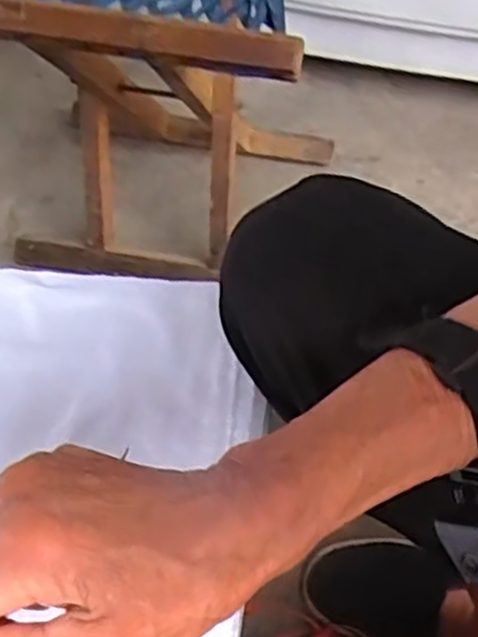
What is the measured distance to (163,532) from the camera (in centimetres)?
23.1

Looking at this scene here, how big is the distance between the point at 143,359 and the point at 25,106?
601 mm

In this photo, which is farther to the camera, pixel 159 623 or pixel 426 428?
pixel 426 428

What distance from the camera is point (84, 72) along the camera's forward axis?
0.727 m

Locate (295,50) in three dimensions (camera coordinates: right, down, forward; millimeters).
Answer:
(41, -177, 548)

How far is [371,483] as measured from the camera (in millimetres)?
267

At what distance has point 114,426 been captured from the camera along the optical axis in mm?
433

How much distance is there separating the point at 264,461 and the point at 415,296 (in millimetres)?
113

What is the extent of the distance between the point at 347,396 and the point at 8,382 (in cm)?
24.8

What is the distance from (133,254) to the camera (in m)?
0.812

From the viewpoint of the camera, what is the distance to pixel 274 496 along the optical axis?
0.251 meters

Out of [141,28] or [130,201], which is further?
[130,201]

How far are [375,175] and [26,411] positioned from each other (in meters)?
0.543

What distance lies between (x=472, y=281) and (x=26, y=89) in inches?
29.85

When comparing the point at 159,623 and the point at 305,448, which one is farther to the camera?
the point at 305,448

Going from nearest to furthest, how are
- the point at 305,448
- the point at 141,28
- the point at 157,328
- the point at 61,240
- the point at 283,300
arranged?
the point at 305,448
the point at 283,300
the point at 157,328
the point at 141,28
the point at 61,240

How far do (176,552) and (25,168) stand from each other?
75.4 cm

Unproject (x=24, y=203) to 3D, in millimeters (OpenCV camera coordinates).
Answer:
(-233, -119, 890)

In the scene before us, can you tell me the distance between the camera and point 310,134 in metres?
0.862

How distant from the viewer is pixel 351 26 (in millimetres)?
816

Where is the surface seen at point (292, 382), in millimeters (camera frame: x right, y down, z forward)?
(26, 31, 354)

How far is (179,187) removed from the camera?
0.880m

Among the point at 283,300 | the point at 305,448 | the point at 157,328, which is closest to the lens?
the point at 305,448
